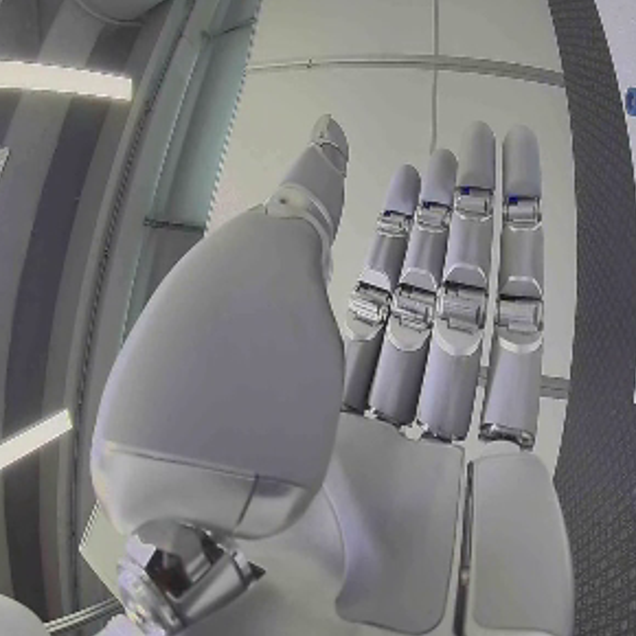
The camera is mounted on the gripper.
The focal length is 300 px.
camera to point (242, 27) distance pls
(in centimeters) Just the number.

148.9

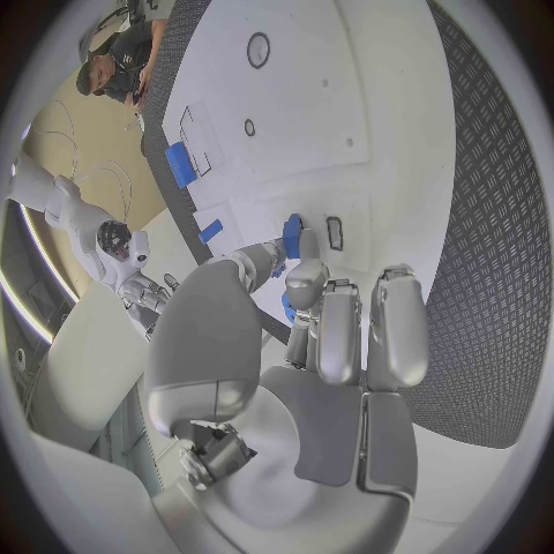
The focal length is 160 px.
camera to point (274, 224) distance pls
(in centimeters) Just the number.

15.6

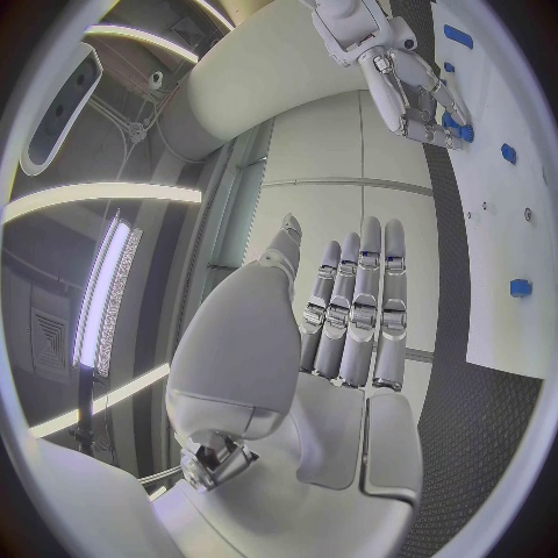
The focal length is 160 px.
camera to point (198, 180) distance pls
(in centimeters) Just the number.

168.0

